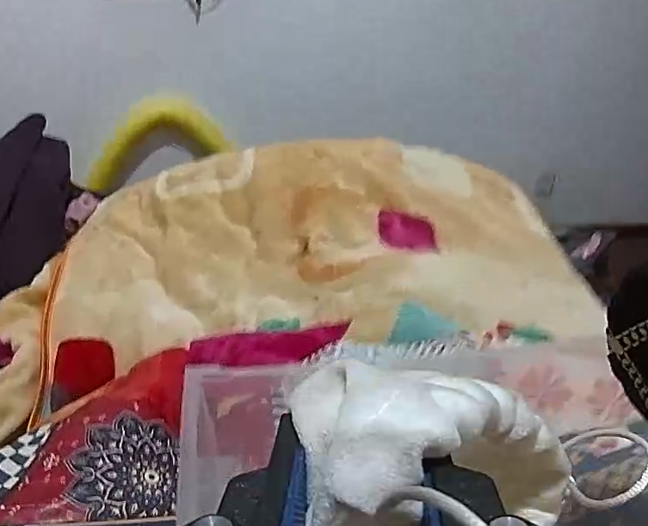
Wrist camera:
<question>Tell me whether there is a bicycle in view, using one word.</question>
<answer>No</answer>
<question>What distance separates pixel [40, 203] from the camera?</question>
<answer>About 0.713 meters.</answer>
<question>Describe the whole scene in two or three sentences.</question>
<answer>A large, fluffy blanket in peach and cream tones with colourful patches is heaped up in front of a plain wall. In the foreground, a white, fuzzy cloth sits by a translucent plastic container, with dark gripper parts and a pale cable at the bottom edge. Red patterned fabric lies at the lower left, and a curved yellow object and dark fabric can be seen behind the blanket on the left.</answer>
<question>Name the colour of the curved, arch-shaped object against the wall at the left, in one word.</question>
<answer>Yellow</answer>
